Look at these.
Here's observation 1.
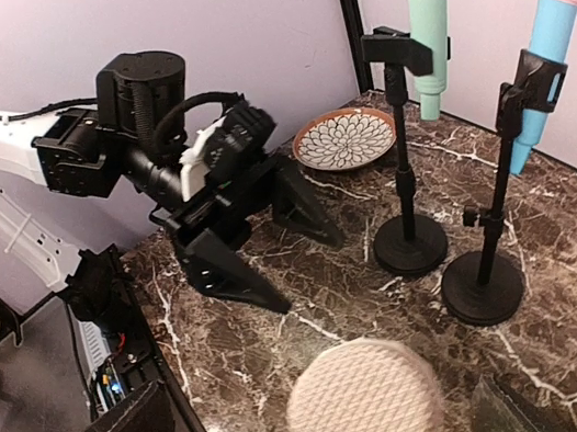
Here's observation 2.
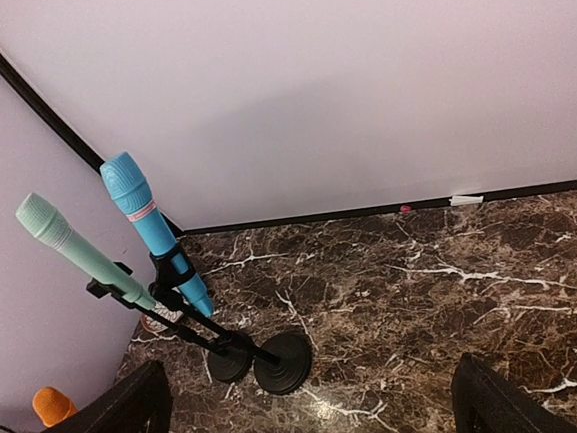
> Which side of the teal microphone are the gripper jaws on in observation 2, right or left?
right
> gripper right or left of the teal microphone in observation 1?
left
